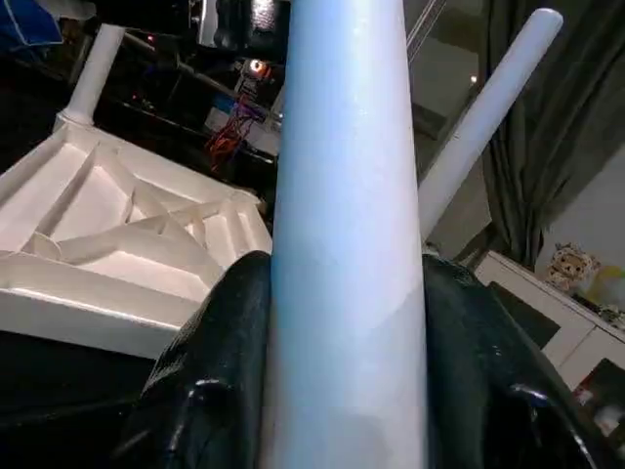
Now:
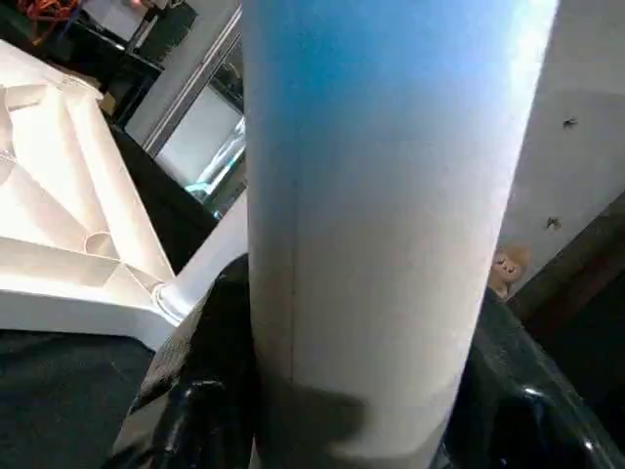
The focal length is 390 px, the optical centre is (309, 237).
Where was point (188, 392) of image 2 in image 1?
on the gripper
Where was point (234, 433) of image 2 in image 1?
on the gripper
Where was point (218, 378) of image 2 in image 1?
on the gripper
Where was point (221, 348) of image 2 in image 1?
on the gripper
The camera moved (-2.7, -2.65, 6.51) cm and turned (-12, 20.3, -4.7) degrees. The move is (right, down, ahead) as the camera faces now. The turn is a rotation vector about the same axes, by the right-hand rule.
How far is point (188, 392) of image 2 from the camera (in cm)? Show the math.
Same point in image 1: it moves with the camera, so can't triangulate
Depth by eye ≈ 6.0 cm
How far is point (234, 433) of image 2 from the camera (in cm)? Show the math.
Same point in image 1: it moves with the camera, so can't triangulate
Depth by eye ≈ 6.7 cm
